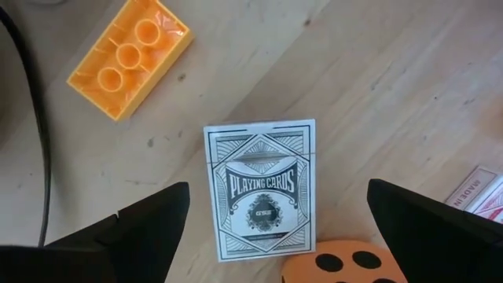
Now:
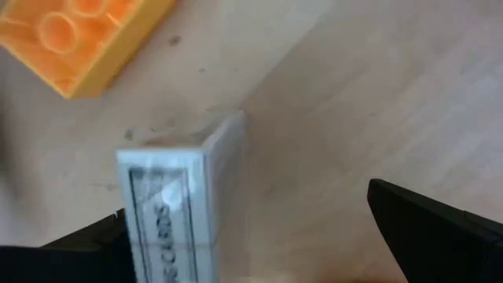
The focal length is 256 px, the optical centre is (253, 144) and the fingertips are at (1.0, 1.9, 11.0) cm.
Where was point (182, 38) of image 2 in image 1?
[186, 76]
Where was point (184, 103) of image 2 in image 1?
[188, 118]
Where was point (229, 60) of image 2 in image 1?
[219, 88]
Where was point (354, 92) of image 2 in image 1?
[306, 103]
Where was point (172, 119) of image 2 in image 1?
[180, 130]
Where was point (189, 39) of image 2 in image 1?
[191, 76]
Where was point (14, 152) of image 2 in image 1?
[65, 160]
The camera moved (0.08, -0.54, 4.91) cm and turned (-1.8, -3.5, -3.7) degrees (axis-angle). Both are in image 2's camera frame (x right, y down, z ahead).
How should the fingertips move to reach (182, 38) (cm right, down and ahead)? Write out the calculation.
Match in image 1: (186, 76)
Lens distortion: small
Corrected for the turn = (186, 76) rotated by (1.8, 3.5, 3.7) degrees = (207, 65)
Shift in y = 65 − 38 = 27 px
Pixels from centre = 65 − 144 = -79 px
Depth = (focal length × move down − pixels from centre × move ahead) ÷ shift = (256 × (-0.54) − (-79) × 4.91) ÷ 27 = (-138.24 − (-387.89)) ÷ 27 = 249.65 ÷ 27 = 9.2 cm
Right of the camera = (x − centre x) × depth ÷ focal length = (182 − 253) × 9.2 ÷ 256 = -2.6 cm
Down from the camera = (y − centre y) × depth ÷ focal length = (38 − 144) × 9.2 ÷ 256 = -3.8 cm
From the fingertips = (right, down, depth) − fingertips = (-2.6, -3.8, 9.2) − (1.0, 1.9, 11.0) = (-3.6, -5.7, -1.8) cm
Between the fingers? no
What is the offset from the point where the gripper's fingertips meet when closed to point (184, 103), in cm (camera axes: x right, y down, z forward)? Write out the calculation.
Match in image 1: (188, 118)
Lens distortion: small
Corrected for the turn = (188, 118) rotated by (1.8, 3.5, 3.7) degrees = (206, 107)
Shift in x = 206 − 184 = 22 px
Pixels from centre = 206 − 253 = -47 px
Depth = (focal length × move right − pixels from centre × move ahead) ÷ shift = (256 × 0.08 − (-47) × 4.91) ÷ 22 = (20.48 − (-230.77)) ÷ 22 = 251.25 ÷ 22 = 11.4 cm
Right of the camera = (x − centre x) × depth ÷ focal length = (184 − 253) × 11.4 ÷ 256 = -3.1 cm
Down from the camera = (y − centre y) × depth ÷ focal length = (103 − 144) × 11.4 ÷ 256 = -1.8 cm
From the fingertips = (right, down, depth) − fingertips = (-3.1, -1.8, 11.4) − (1.0, 1.9, 11.0) = (-4.1, -3.7, 0.4) cm
Between the fingers? no
